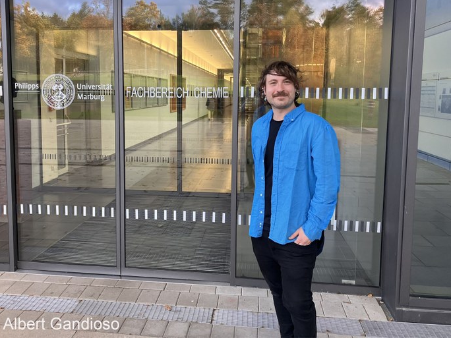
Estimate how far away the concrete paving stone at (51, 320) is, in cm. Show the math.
Opposite edges: (40, 320), (61, 320)
True size ≈ 17.0 cm
Size in the image = 61 − 40 = 21 px
Focal length ≈ 380 px
Depth = focal length × true size / size in the image = 380 × 17.0 / 21 = 307.6 cm
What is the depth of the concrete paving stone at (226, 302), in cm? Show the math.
Opposite edges: (218, 301), (238, 302)
True size ≈ 17.7 cm
Size in the image = √((238 − 218)² + (302 − 301)²) = 20 px
Depth = focal length × true size / size in the image = 380 × 17.7 / 20 = 336.3 cm
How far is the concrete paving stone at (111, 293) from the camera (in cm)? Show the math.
Opposite edges: (99, 293), (120, 295)
True size ≈ 18.8 cm
Size in the image = √((120 − 99)² + (295 − 293)²) = 21 px
Depth = focal length × true size / size in the image = 380 × 18.8 / 21 = 340.2 cm
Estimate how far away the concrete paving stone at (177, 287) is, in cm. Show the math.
Opposite edges: (165, 287), (190, 289)
True size ≈ 24.5 cm
Size in the image = √((190 − 165)² + (289 − 287)²) = 25 px
Depth = focal length × true size / size in the image = 380 × 24.5 / 25 = 372.4 cm
